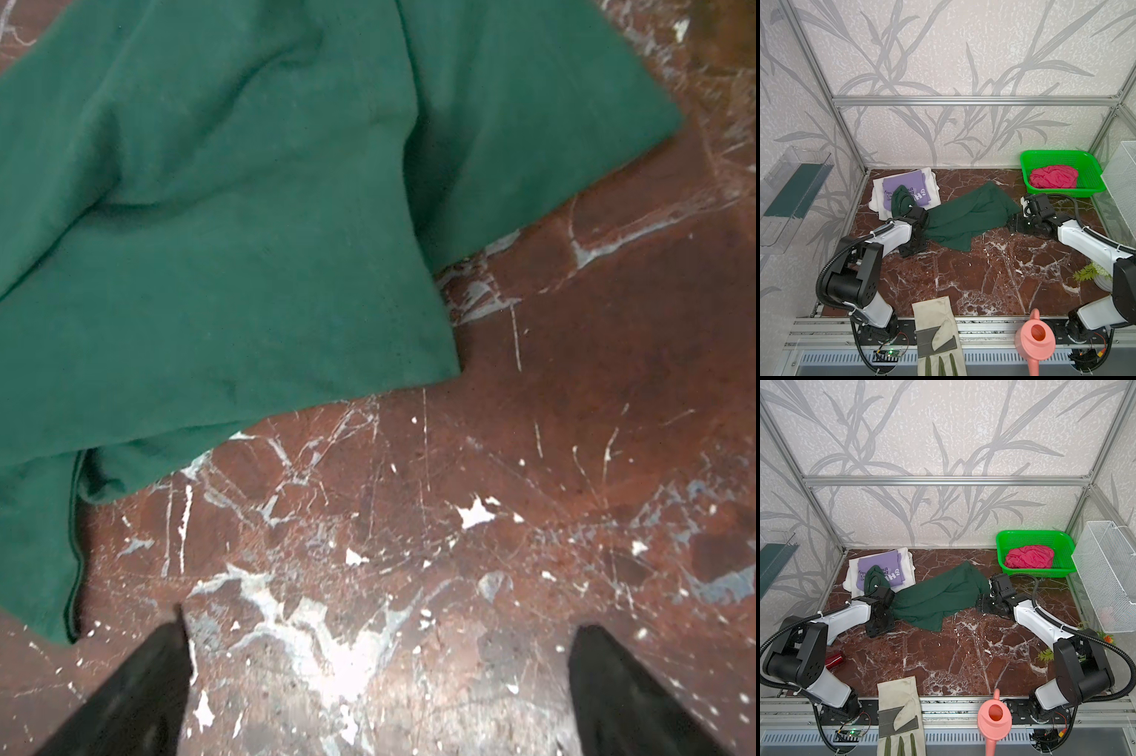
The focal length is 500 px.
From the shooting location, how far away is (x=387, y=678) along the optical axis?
0.188 meters

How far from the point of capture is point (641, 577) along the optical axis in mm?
161

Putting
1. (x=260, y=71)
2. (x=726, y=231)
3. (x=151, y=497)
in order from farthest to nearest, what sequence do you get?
(x=151, y=497) > (x=260, y=71) > (x=726, y=231)

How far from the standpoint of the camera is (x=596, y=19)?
0.168 m

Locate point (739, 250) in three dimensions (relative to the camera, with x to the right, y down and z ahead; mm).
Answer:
(112, -37, 155)

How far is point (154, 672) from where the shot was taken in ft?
0.265

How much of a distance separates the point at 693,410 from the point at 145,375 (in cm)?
21.5

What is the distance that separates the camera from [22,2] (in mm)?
267

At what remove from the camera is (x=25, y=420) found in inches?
9.33

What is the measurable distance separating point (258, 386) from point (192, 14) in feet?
0.472

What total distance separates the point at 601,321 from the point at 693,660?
0.101 meters

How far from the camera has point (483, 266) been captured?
0.181 m

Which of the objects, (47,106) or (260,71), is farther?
(47,106)

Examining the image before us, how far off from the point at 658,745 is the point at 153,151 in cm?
24.2

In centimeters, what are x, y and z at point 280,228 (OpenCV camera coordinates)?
(-3.7, -5.3, 18.8)

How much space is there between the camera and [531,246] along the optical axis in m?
0.176

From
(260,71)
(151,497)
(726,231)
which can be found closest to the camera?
(726,231)

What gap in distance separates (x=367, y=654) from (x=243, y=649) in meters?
0.055

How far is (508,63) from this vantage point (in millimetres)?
179

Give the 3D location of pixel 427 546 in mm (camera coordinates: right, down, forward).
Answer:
(18, 57, 184)

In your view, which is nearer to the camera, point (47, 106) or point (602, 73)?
point (602, 73)

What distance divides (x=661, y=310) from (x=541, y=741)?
138mm

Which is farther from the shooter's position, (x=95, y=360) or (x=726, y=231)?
(x=95, y=360)
